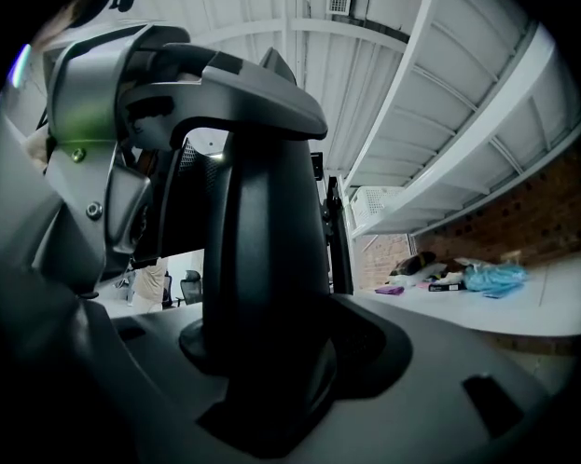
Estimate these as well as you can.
What's the z-distance of the spot at column 348, row 166 from the camera? Answer in m. Digits only.
Answer:
2.26
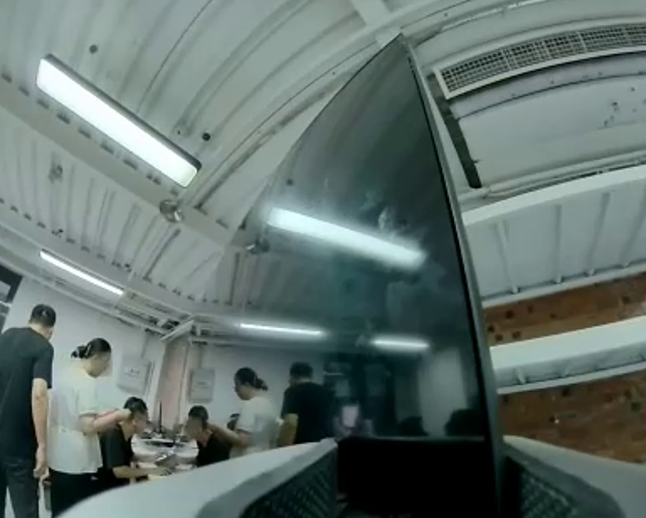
What's the z-distance of the spot at column 517, row 325 from the camera? Answer in m. Digits only.
Answer:
0.90
